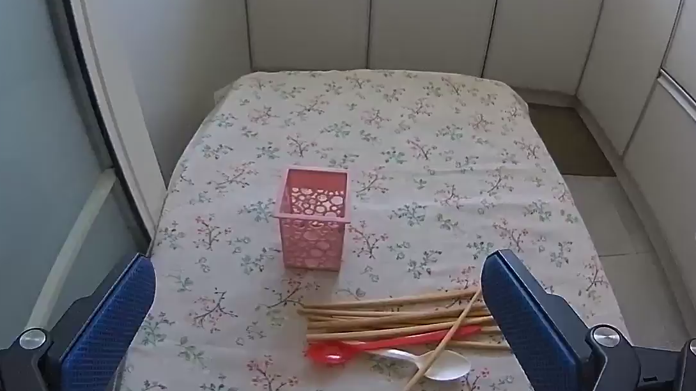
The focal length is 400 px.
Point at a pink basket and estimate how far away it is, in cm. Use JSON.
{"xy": [309, 238], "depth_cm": 42.0}
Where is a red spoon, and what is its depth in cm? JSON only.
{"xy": [323, 351], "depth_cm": 36.4}
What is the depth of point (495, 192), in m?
0.558
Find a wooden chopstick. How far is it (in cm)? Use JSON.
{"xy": [425, 359], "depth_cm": 35.6}
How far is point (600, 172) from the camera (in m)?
1.047
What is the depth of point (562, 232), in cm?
48.5
